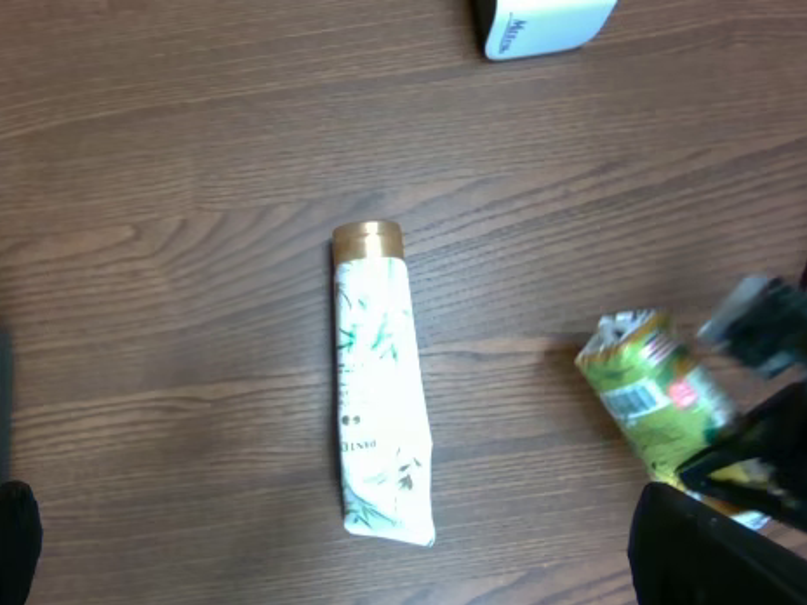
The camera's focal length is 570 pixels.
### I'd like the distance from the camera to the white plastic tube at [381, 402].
About 356 millimeters.

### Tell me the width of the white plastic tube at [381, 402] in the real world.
About 53 millimeters.

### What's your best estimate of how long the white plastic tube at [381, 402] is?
About 201 millimeters.

